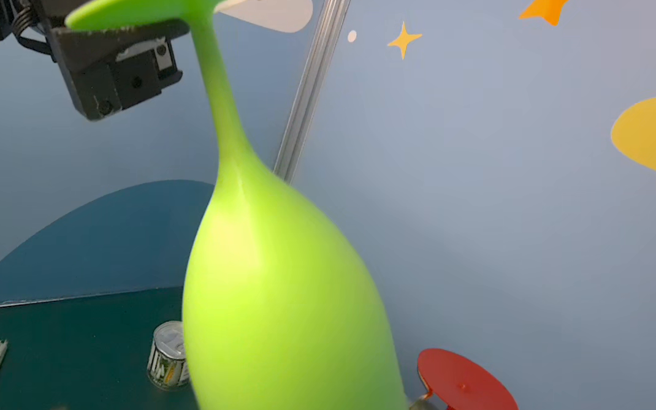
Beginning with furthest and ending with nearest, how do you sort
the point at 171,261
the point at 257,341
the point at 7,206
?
the point at 171,261 > the point at 7,206 > the point at 257,341

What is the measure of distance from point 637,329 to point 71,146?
0.775 meters

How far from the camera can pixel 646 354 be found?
524 mm

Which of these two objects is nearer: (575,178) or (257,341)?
(257,341)

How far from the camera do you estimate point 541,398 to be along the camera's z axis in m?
0.589

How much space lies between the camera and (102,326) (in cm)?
64.7

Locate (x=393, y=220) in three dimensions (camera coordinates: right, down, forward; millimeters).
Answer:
(99, 22, 737)

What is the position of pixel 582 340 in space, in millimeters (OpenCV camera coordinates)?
(277, 144, 561)

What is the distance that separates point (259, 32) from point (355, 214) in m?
0.361

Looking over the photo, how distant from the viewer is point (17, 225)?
611mm

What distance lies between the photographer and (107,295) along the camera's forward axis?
0.710 m

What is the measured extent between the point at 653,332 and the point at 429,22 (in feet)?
1.506

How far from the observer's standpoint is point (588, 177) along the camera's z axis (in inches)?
21.79

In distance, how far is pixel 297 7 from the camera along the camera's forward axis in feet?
2.552

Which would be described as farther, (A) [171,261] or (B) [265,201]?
(A) [171,261]

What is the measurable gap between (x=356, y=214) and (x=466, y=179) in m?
0.206

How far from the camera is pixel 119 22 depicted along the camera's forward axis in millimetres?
108

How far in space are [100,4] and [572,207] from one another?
577 mm

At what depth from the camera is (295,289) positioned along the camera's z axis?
0.410 ft

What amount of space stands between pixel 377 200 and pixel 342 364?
63.8 centimetres

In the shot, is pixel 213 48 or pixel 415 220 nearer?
pixel 213 48

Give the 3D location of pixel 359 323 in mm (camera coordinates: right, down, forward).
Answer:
(8, 34, 135)

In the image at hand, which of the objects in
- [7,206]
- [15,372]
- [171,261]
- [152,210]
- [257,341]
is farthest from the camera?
[171,261]
